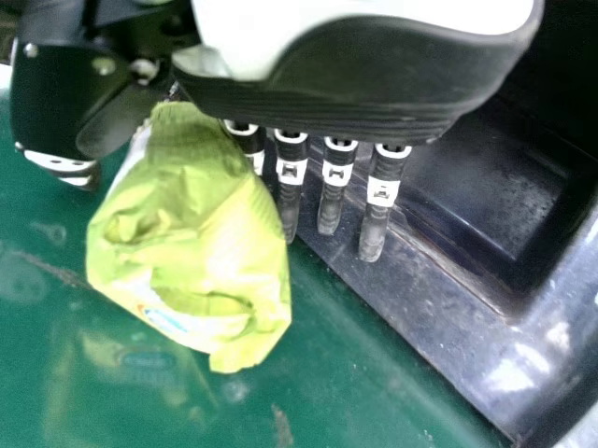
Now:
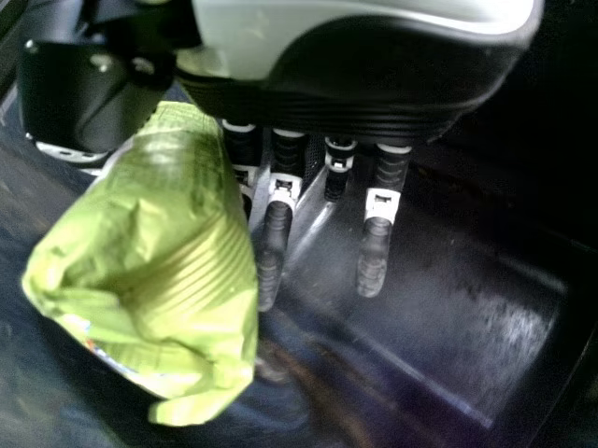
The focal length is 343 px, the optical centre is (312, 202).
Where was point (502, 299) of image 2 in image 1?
[525, 179]
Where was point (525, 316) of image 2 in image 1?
[539, 192]
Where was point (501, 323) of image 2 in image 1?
[523, 195]
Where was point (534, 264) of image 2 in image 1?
[548, 158]
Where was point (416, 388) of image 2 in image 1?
[467, 234]
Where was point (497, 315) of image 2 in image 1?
[521, 189]
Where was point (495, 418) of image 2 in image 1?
[517, 257]
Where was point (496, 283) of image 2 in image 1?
[522, 168]
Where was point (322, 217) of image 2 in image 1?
hidden
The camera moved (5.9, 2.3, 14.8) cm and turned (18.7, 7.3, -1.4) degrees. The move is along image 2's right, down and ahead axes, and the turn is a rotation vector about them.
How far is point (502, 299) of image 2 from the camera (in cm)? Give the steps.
Match in image 1: (525, 179)
Lens distortion: too large to triangulate
Depth ≈ 26.3 cm
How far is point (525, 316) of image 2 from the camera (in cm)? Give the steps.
Match in image 1: (539, 192)
Lens distortion: too large to triangulate
Depth ≈ 24.5 cm
